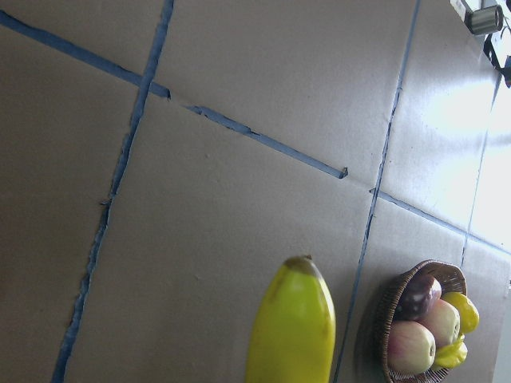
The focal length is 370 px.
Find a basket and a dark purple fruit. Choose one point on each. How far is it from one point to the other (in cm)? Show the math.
Basket: at (449, 275), depth ≈ 69.3 cm
Dark purple fruit: at (423, 290), depth ≈ 58.8 cm
Gap across the image ≈ 9.7 cm
Depth gap = 69.3 - 58.8 = 10.5 cm
Distance = √(gap across the image² + depth gap²) = √(9.7² + 10.5²) = 14.3 cm
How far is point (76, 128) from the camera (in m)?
0.29
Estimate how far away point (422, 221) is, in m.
0.69
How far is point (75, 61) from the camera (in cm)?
28.9
